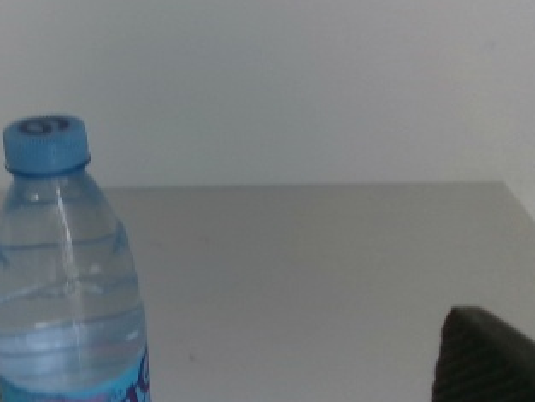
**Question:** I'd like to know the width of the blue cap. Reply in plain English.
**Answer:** Best guess: 3.3cm.

